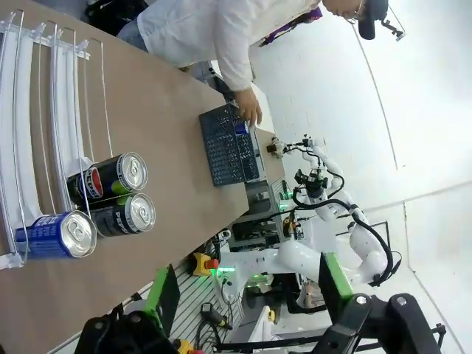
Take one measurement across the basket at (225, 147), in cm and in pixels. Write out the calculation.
Physical span ≈ 28.4 cm
Edges: (222, 105), (239, 182)
Span in pixels = sqrt((239 - 222)^2 + (182 - 105)^2) = 79 px
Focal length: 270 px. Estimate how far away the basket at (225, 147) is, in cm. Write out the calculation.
Distance from the camera = focal length * physical span / span in pixels = 270 * 28.4 / 79 = 97.1 cm
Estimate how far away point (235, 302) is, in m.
1.22
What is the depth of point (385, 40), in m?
3.51
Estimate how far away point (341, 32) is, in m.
3.75
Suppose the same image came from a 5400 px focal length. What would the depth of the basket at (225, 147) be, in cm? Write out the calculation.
Distance from the camera = focal length * physical span / span in pixels = 5400 * 28.4 / 79 = 1941.3 cm
